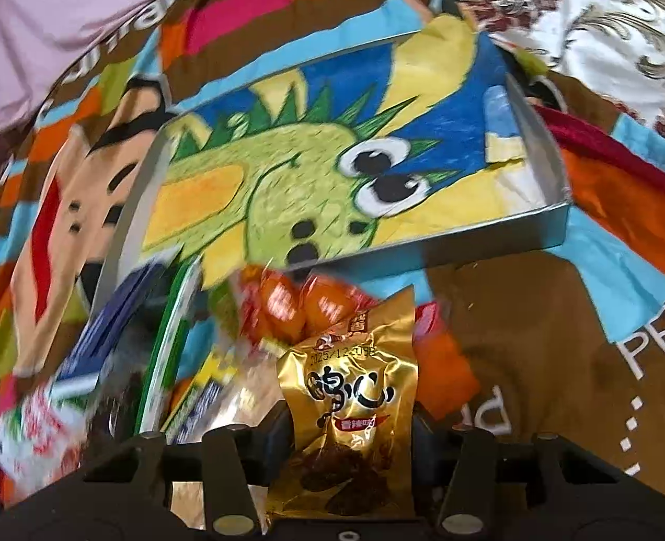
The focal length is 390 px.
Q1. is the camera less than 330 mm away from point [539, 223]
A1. Yes

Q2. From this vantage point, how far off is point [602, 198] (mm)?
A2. The camera is 186 mm from point [602, 198].

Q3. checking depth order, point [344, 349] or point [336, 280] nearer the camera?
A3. The nearer one is point [344, 349].

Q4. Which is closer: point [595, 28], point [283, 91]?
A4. Closer: point [595, 28]

